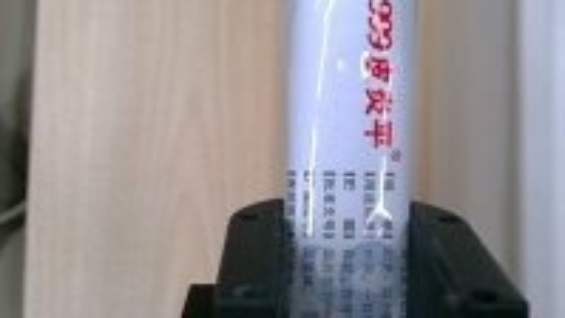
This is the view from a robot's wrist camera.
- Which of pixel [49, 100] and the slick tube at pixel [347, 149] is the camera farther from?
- pixel [49, 100]
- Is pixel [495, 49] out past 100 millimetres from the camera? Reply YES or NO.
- YES
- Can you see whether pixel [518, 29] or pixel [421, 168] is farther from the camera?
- pixel [421, 168]
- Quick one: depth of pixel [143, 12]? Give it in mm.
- 278 millimetres
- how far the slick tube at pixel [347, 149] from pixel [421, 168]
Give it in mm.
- 195 millimetres
